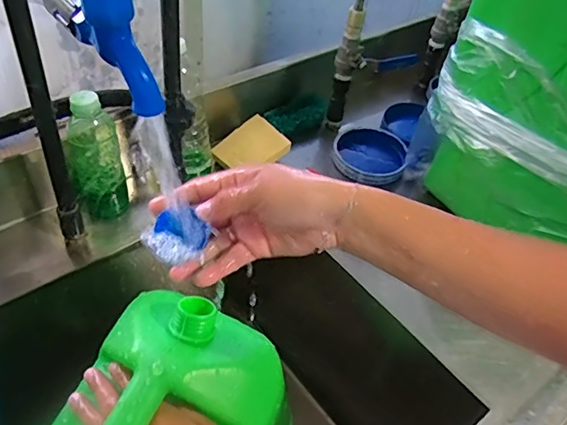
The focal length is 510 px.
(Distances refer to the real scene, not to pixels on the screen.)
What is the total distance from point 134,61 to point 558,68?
0.432 m

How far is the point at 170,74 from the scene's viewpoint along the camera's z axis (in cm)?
59.0

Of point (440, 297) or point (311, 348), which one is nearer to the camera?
point (440, 297)

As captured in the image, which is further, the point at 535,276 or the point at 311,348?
the point at 311,348

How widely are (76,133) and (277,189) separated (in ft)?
1.104

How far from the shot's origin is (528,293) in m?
0.348

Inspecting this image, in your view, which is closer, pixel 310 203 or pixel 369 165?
pixel 310 203

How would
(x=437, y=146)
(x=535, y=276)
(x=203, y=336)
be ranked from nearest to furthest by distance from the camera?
(x=535, y=276) → (x=203, y=336) → (x=437, y=146)

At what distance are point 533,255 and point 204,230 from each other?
23.5cm

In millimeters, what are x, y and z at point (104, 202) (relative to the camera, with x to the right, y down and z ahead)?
(-233, -13, 664)

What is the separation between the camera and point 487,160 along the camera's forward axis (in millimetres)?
619

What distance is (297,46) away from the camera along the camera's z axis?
921 millimetres

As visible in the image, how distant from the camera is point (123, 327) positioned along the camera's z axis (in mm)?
431

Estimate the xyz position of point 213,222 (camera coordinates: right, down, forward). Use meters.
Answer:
(-0.054, 0.007, 0.388)

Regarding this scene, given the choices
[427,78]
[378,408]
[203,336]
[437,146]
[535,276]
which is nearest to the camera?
[535,276]

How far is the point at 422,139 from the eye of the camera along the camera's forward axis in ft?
2.464

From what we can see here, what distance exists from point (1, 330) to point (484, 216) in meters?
0.620

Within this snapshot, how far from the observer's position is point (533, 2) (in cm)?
52.8

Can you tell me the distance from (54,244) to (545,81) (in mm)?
632

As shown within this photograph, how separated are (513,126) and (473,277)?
29.4 cm

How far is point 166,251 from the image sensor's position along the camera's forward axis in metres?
0.371

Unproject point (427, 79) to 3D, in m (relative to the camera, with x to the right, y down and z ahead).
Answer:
(0.274, -0.253, 0.970)

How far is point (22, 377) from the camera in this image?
59.4cm
